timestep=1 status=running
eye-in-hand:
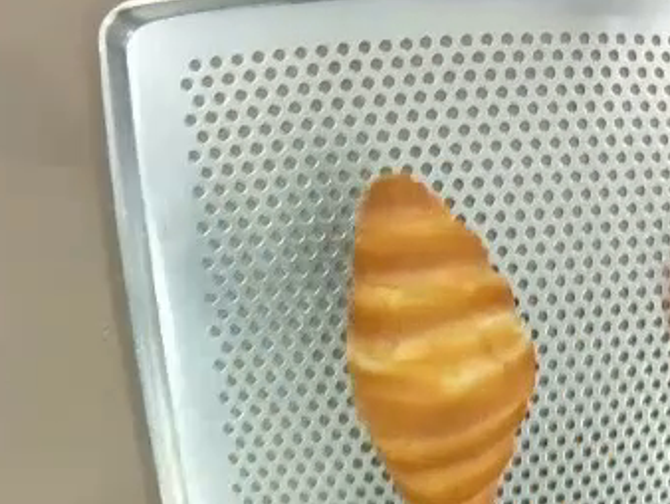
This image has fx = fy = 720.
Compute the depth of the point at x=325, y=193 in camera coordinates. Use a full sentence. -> From where the picture was taken, the point at x=325, y=193 is about 27.9 cm away.
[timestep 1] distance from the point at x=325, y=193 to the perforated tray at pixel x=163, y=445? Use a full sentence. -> The point at x=325, y=193 and the perforated tray at pixel x=163, y=445 sit about 12.2 cm from each other.
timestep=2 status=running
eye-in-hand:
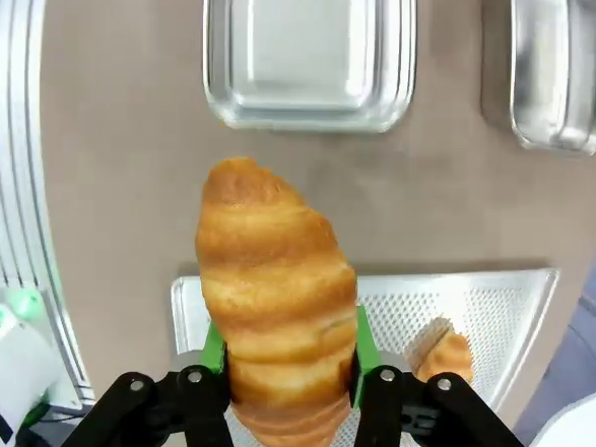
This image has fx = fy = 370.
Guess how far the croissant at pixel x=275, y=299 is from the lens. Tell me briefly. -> The croissant at pixel x=275, y=299 sits 10.3 cm from the camera.
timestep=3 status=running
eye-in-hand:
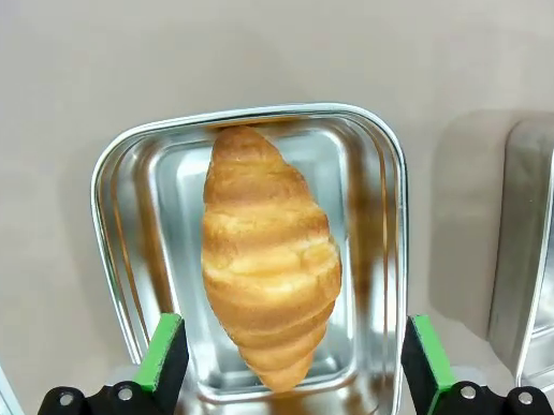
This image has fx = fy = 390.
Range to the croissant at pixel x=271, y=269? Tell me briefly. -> The depth of the croissant at pixel x=271, y=269 is 16.6 cm.
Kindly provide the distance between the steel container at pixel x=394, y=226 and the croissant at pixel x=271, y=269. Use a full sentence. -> From the steel container at pixel x=394, y=226 to the croissant at pixel x=271, y=269 it is 5.7 cm.
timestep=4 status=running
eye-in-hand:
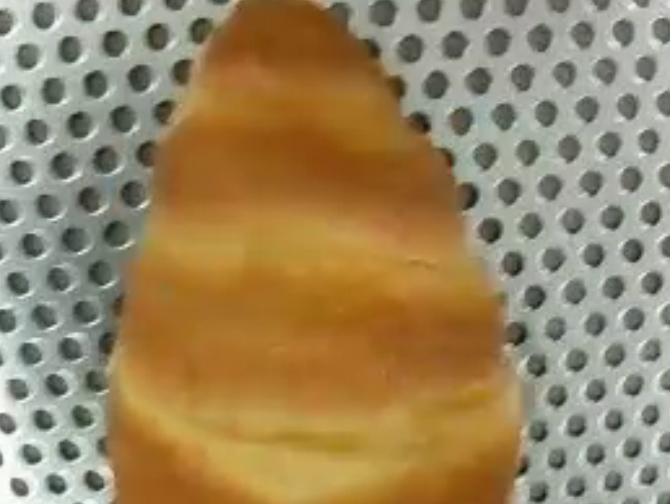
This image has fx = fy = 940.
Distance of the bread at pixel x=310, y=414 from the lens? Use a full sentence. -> From the viewpoint of this photo, the bread at pixel x=310, y=414 is 12.9 cm away.
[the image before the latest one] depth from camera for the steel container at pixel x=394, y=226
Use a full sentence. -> The steel container at pixel x=394, y=226 lies at roughly 16.5 cm from the camera.
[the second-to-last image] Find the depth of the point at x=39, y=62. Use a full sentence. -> The camera sees the point at x=39, y=62 at a depth of 17.9 cm.
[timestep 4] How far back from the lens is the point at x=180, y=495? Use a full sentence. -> Seen from the camera, the point at x=180, y=495 lies at a depth of 13.5 cm.
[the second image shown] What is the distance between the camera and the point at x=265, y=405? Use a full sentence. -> The estimated depth of the point at x=265, y=405 from the camera is 10.7 cm.
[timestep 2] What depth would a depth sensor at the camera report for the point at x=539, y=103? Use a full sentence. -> Along the camera's viewing axis, the point at x=539, y=103 is 28.3 cm out.
